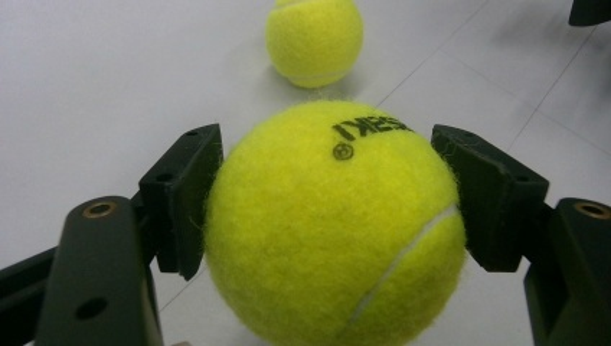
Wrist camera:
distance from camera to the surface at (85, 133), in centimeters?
20.4

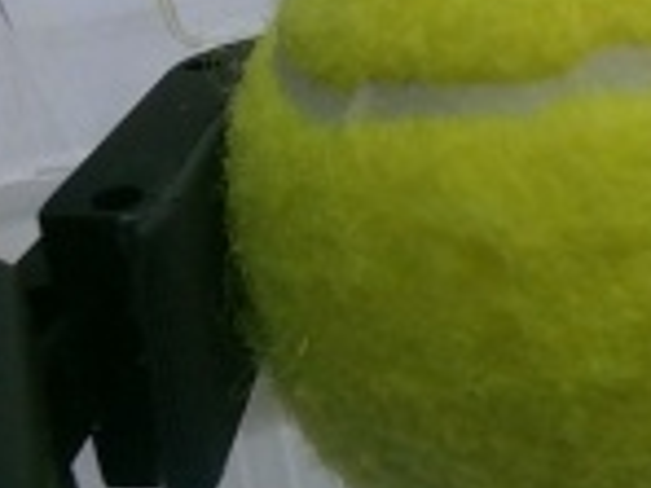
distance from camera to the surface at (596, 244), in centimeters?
6.0

